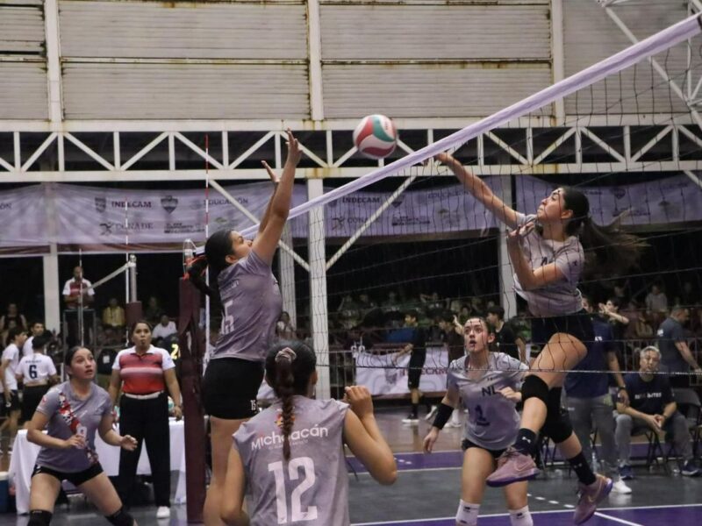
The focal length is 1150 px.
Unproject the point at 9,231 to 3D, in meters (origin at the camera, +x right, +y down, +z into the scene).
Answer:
(-5.96, -0.56, 20.11)

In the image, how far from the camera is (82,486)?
28.4 feet

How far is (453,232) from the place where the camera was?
20.6 metres

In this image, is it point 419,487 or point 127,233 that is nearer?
point 419,487

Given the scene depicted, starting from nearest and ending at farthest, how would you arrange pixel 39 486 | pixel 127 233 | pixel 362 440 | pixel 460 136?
pixel 362 440
pixel 460 136
pixel 39 486
pixel 127 233

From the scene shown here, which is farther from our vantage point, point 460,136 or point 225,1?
point 225,1

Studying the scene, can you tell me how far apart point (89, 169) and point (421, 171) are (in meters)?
7.30

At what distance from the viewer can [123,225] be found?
67.2 ft

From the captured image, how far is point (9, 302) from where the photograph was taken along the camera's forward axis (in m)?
25.3

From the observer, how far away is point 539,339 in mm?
6738

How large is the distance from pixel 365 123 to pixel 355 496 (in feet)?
15.7

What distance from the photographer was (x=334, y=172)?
21.0 metres

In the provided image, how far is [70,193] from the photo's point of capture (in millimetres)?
20281

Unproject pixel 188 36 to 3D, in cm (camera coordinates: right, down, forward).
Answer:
(-295, -411, 2091)

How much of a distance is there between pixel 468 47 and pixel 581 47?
2.23 meters

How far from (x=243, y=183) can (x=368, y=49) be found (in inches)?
134

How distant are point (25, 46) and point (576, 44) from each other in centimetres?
1022

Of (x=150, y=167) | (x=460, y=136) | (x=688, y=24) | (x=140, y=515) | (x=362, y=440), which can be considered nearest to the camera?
(x=362, y=440)

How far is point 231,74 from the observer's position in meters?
21.0

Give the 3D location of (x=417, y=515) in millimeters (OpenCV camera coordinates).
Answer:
(613, 2341, 10656)

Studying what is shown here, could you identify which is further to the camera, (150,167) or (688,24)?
(150,167)

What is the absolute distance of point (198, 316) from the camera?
10039mm

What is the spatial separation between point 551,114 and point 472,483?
48.7 ft
